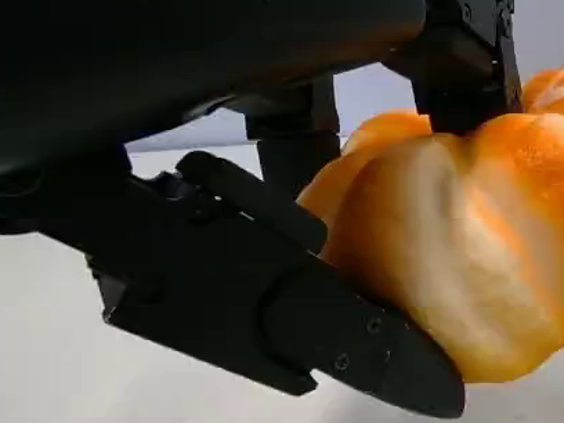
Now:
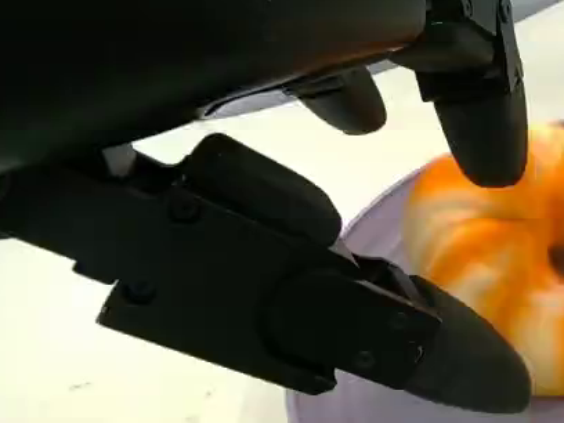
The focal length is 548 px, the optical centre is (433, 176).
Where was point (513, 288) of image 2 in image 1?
out of view
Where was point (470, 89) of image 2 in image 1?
moved
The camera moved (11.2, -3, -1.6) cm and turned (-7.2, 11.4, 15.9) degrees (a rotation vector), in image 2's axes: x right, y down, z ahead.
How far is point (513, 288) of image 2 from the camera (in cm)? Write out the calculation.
Match in image 1: out of view, so can't triangulate
Depth by eye ~ 17.3 cm
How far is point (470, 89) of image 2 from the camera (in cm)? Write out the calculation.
Match in image 1: it moved, so can't triangulate
Depth by eye ~ 14.4 cm
